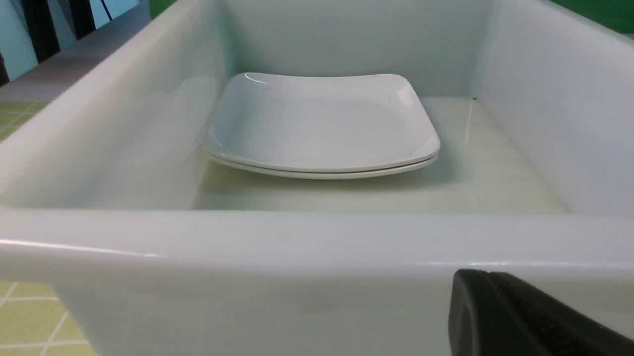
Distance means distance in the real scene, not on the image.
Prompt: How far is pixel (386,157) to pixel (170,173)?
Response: 20.2 centimetres.

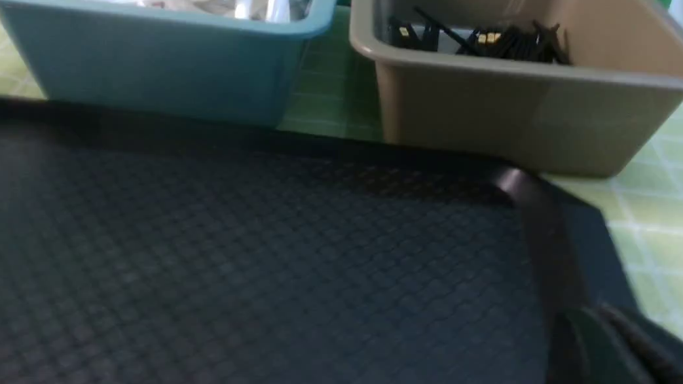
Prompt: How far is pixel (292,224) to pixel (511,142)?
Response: 15.6 centimetres.

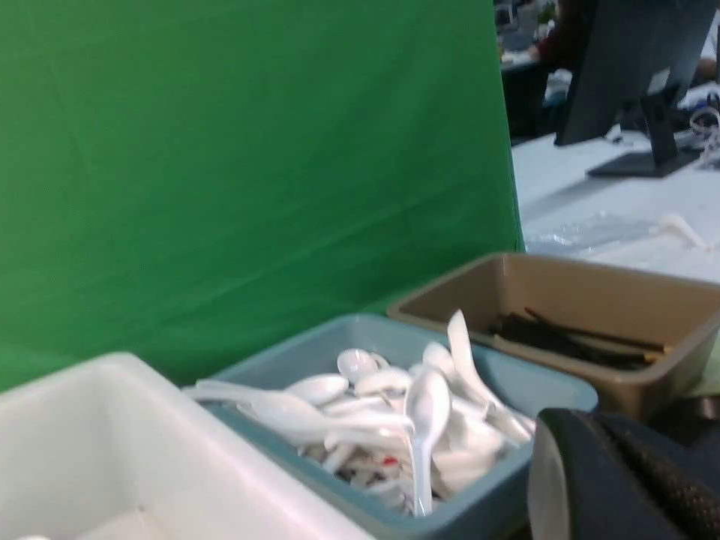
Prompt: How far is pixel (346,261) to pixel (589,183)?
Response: 92.2 centimetres.

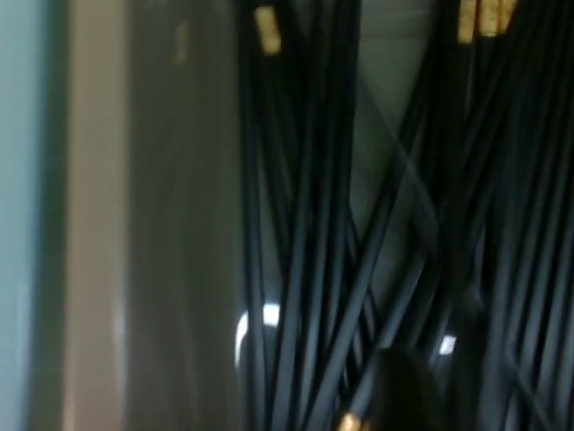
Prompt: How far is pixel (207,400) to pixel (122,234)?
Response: 6.9 centimetres.

